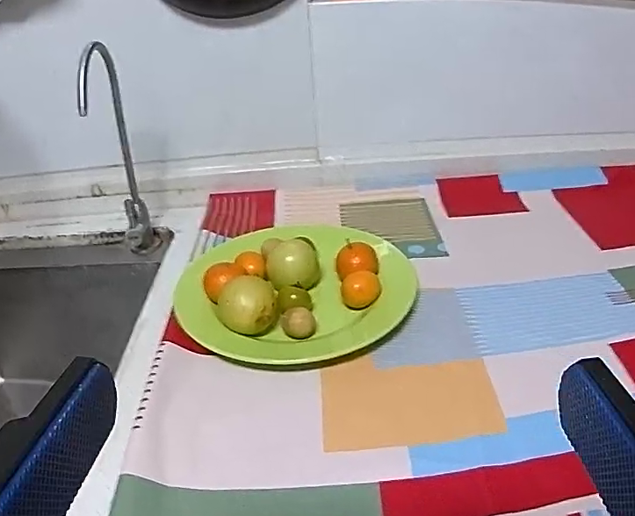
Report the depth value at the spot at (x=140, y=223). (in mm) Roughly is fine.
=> About 614 millimetres.
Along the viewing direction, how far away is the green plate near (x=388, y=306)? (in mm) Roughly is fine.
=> About 456 millimetres.
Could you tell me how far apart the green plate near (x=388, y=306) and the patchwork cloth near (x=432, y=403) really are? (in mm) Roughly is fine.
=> About 106 millimetres.
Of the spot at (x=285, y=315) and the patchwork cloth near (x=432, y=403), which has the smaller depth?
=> The patchwork cloth near (x=432, y=403).
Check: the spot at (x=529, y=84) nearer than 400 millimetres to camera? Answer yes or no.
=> No.
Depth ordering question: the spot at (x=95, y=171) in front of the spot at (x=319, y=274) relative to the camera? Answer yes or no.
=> No.
